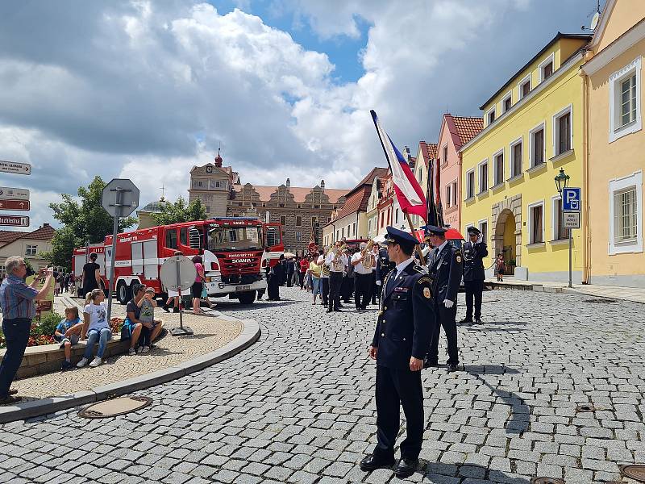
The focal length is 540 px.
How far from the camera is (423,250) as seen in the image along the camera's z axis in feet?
39.4

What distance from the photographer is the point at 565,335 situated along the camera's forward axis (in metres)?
8.84

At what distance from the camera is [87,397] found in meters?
6.30

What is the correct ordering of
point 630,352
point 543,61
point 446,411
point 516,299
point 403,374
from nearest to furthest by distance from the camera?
point 403,374 < point 446,411 < point 630,352 < point 516,299 < point 543,61

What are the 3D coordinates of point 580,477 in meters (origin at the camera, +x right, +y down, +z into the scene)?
(1.77, 1.61, 3.74)

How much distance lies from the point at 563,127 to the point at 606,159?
12.9 feet

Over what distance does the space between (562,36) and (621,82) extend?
208 inches

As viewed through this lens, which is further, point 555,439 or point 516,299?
point 516,299

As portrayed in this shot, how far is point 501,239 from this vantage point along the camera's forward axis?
28.0 m

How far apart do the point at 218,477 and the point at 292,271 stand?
2895cm

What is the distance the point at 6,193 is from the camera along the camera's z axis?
32.5ft

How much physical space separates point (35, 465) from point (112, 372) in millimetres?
3338

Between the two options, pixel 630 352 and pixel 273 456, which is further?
pixel 630 352

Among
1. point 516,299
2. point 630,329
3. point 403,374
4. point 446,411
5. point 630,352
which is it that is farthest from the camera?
point 516,299

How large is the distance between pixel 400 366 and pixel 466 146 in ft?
98.9

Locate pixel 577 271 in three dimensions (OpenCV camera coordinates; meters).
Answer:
(9.25, 1.07, 19.75)

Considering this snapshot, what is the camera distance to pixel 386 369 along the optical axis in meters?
4.21

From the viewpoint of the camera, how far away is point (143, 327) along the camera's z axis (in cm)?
947

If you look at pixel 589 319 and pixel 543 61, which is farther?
pixel 543 61

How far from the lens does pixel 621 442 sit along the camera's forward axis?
14.1 feet

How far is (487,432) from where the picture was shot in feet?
15.3

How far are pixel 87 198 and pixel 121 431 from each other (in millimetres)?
53084

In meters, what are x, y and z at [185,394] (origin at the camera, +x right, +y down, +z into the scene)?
(-1.64, 1.82, 6.48)
